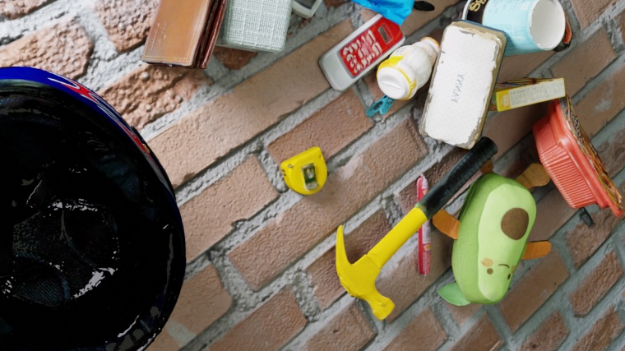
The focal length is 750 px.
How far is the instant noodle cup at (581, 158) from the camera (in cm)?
119.1
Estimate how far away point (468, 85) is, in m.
1.028
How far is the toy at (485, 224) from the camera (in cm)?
113.2
